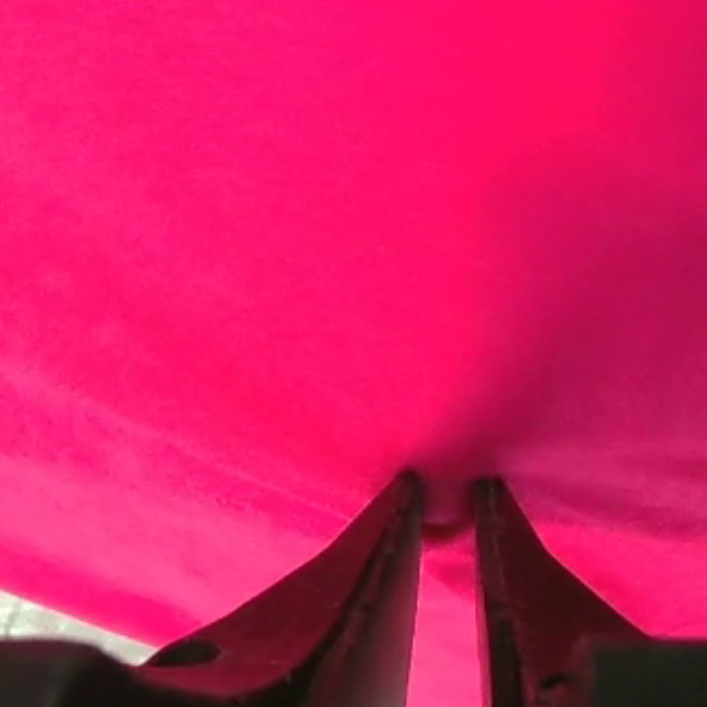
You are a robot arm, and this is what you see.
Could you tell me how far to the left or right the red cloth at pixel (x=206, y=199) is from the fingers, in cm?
2.6 centimetres left
